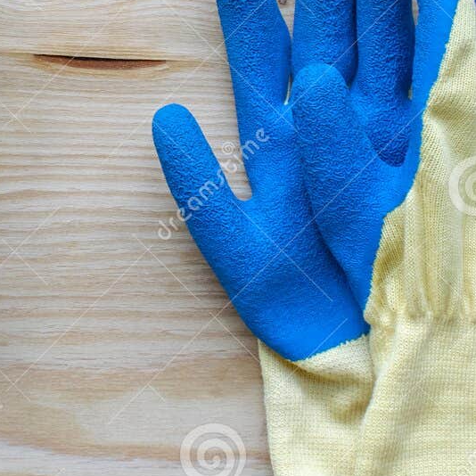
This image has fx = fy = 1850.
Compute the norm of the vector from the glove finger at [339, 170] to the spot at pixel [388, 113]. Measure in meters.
0.031

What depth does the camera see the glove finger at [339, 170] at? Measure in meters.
0.648

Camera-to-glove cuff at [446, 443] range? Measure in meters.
0.660

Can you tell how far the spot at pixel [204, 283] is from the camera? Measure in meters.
0.676

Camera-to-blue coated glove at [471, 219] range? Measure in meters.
0.659

